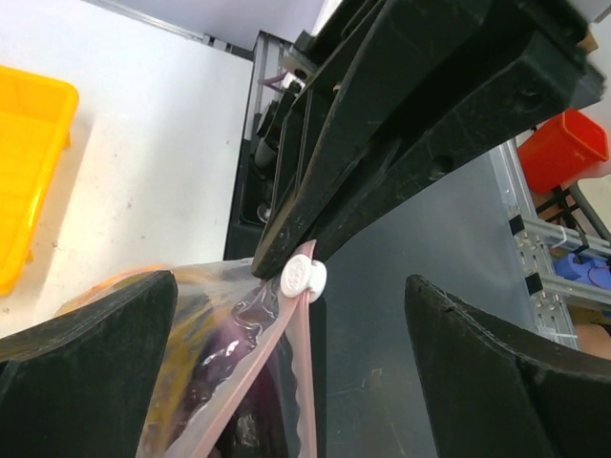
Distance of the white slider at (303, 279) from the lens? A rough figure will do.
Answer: 15 cm
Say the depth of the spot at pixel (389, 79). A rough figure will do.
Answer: 12 cm
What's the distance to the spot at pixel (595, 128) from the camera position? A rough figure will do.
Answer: 221 cm
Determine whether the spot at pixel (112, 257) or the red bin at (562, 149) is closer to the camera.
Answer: the spot at pixel (112, 257)
